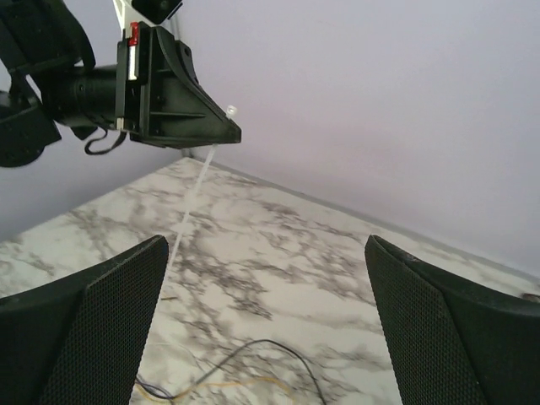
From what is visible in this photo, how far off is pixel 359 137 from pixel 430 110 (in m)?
0.143

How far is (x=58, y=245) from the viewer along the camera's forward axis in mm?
643

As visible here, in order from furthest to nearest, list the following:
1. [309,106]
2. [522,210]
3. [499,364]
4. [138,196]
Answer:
[138,196] → [309,106] → [522,210] → [499,364]

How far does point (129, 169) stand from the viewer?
0.885 m

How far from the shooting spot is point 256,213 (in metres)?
0.731

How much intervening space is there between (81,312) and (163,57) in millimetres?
261

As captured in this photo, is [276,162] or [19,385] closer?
[19,385]

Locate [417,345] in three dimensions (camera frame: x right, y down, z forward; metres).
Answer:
(0.044, 0.043, 0.100)

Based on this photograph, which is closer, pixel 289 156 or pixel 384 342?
pixel 384 342

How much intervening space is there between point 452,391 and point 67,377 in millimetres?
94

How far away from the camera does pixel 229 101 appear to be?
847 millimetres

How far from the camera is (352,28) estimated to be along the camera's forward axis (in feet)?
1.948

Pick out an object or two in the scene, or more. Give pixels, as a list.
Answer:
- zip tie [179,233]

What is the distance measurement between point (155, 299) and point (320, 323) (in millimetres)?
395

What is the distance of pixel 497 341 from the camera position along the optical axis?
65mm

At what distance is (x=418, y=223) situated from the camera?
2.227ft

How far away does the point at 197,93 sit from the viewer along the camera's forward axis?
0.930ft

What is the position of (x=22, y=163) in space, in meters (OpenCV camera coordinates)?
(-0.228, -0.037, 0.300)
